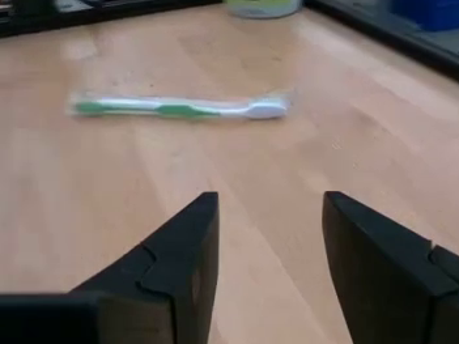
1. How far in the gripper's pointing direction does the toothbrush located at (263,107) lie beyond the fingertips? Tell me briefly.
I'd say 24.9 centimeters.
2. aligned with the toothbrush located at (263,107) within 2.4 centimeters? Reply YES or NO.
NO.
